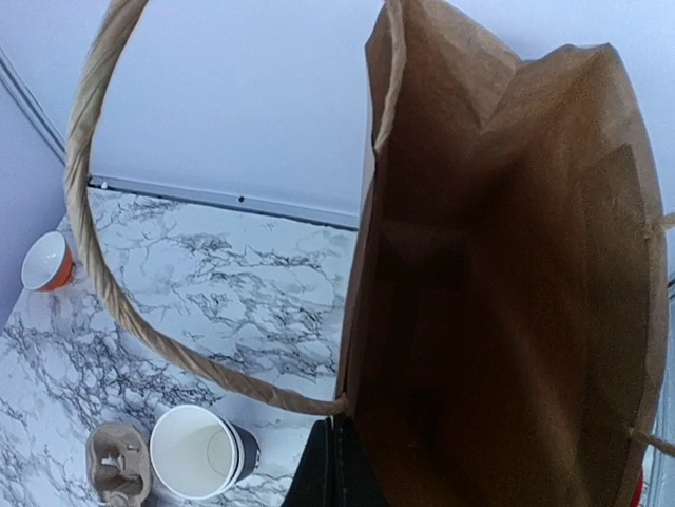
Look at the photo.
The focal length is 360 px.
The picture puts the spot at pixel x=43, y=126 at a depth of 561 millimeters.
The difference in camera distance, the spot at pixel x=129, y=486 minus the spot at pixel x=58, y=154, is -282 millimeters.
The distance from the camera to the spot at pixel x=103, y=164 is 654 millimeters.
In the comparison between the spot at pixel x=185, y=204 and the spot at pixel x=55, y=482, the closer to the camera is the spot at pixel x=55, y=482.
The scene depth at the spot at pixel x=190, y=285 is 515 millimeters.
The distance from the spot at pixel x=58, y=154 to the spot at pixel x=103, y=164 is 126 millimeters.
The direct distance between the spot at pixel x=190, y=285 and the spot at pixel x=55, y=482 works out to 391 millimeters.
